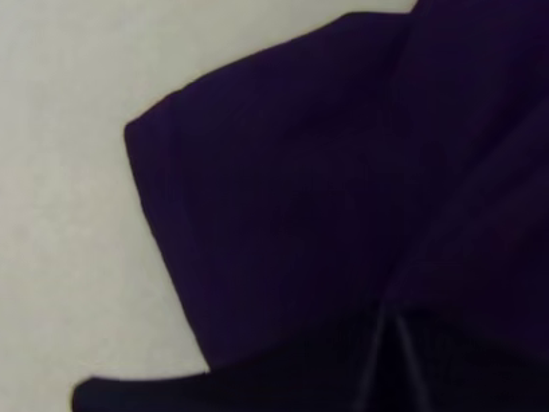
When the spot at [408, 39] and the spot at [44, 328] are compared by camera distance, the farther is the spot at [44, 328].
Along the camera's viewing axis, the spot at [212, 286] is 0.16 meters out.
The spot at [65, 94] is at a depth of 0.21 meters.
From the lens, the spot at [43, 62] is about 0.22 meters away.
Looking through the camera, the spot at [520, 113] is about 0.14 meters away.
